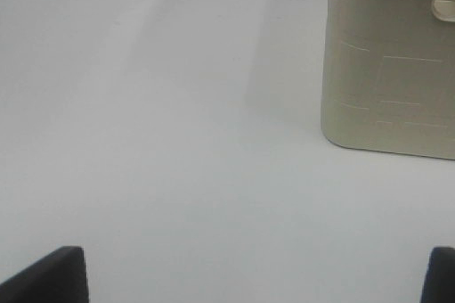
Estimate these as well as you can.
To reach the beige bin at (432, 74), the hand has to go right.
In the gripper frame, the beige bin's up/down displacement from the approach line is 1 cm up.
